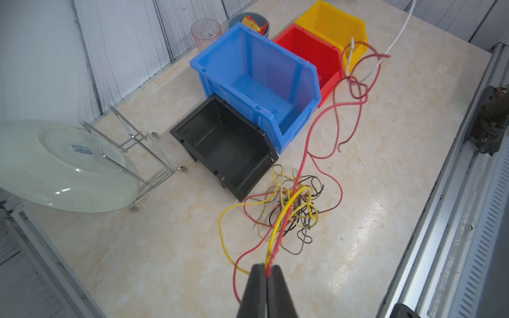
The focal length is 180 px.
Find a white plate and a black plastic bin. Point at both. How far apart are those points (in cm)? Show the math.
White plate: at (55, 170), depth ≈ 20.9 cm
Black plastic bin: at (220, 137), depth ≈ 40.8 cm
Offset in the image plane ≈ 16.3 cm
Depth offset = 40.8 - 20.9 = 19.9 cm
Straight-line distance = √(offset in the image plane² + depth offset²) = √(16.3² + 19.9²) = 25.7 cm
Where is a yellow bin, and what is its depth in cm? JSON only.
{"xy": [324, 20], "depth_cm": 48.4}
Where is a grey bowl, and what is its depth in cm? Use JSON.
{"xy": [239, 16], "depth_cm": 49.0}
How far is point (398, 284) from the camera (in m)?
0.321
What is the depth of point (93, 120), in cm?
40.9
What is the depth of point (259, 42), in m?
0.371
